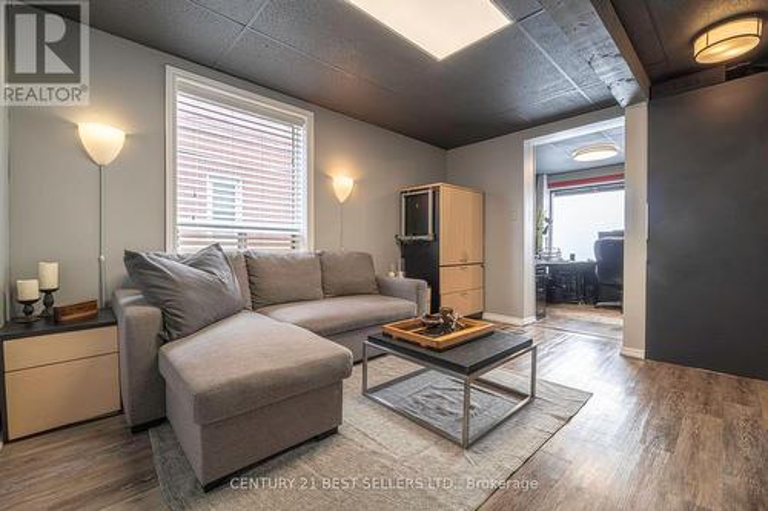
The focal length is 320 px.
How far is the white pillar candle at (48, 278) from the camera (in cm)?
183.7
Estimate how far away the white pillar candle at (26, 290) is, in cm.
175.7
